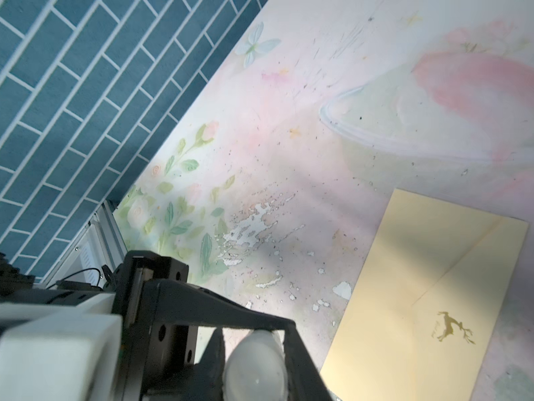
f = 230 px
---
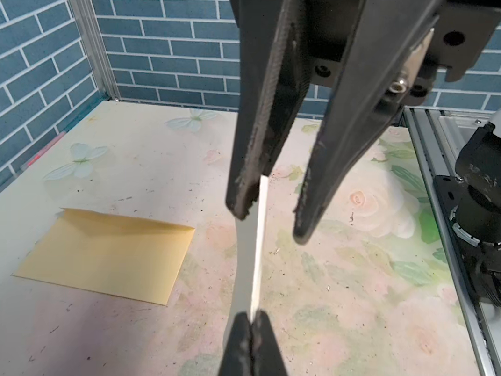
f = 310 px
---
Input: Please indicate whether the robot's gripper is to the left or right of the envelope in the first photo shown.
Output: left
